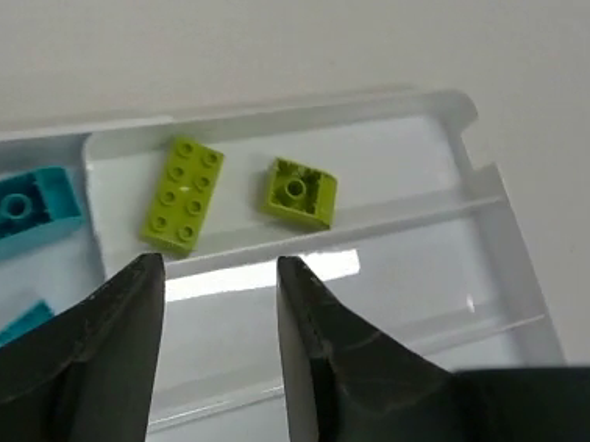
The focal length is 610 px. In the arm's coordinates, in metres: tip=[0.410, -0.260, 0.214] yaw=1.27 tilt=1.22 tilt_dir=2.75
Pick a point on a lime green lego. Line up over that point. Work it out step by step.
Lime green lego: pixel (177, 213)
Going straight down, the gripper lands at: (152, 347)
Error right in the picture ≈ 0.009 m
Error up in the picture ≈ 0.073 m
Picture right, in the arm's axes = (cos(yaw), sin(yaw)) = (cos(1.27), sin(1.27)) = (0.296, 0.955)
Picture up, in the arm's axes = (-sin(yaw), cos(yaw)) = (-0.955, 0.296)
Move = error right * picture right + error up * picture up = 0.009 * (0.296, 0.955) + 0.073 * (-0.955, 0.296) = (-0.067, 0.030) m
New position = tip + move = (0.410, -0.260) + (-0.067, 0.030) = (0.343, -0.230) m
Distance to move = sqrt((-0.067)^2 + 0.030^2) = 0.073 m
Lined up before the move (within 0.02 m)? 0.073 >= 0.02, so no
